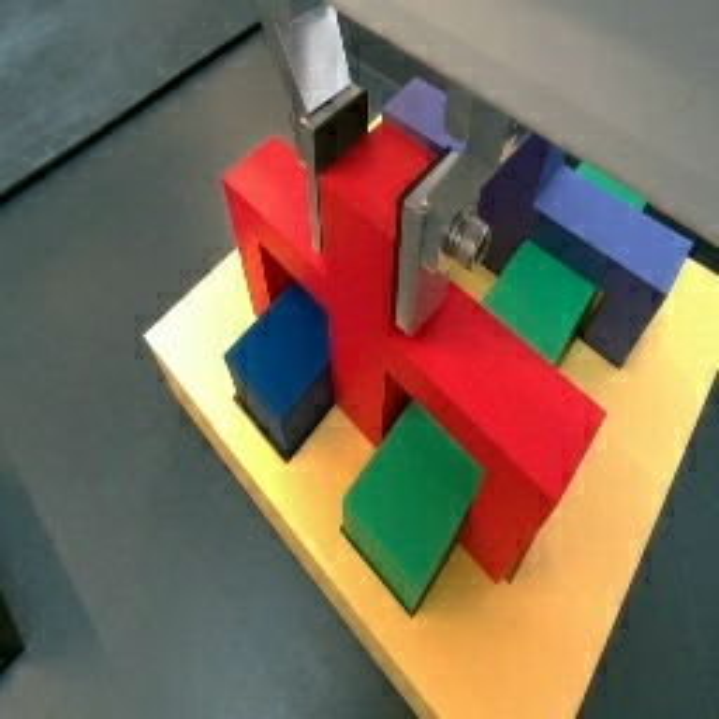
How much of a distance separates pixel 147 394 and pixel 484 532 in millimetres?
218

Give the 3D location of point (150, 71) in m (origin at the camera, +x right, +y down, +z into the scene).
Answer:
(-0.190, -0.204, 0.410)

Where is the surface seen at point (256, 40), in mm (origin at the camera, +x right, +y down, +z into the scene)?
(-99, -251, 456)

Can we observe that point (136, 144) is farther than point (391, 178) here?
Yes

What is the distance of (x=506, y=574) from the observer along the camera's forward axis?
175 millimetres

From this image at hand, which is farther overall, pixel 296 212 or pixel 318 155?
pixel 296 212

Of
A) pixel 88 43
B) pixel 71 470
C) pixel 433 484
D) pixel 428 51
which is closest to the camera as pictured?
pixel 428 51

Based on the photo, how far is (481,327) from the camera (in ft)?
0.48

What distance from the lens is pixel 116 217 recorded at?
0.35m

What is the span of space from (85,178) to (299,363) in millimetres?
298

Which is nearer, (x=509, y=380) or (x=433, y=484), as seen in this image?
(x=509, y=380)

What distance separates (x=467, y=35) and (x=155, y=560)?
0.786 ft

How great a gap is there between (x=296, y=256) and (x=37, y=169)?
0.33 meters

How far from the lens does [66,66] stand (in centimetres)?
37.8

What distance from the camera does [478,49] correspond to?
0.07m

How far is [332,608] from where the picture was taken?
8.78 inches

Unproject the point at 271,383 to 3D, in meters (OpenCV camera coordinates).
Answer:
(-0.034, 0.008, 0.186)

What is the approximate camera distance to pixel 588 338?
0.22 metres

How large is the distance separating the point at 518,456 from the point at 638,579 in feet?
0.51

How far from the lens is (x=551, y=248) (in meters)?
0.21

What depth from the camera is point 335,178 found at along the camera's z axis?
13.0cm

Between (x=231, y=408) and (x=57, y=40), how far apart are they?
0.34 meters

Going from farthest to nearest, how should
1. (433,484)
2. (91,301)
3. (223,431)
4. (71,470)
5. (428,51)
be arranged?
(91,301), (71,470), (223,431), (433,484), (428,51)
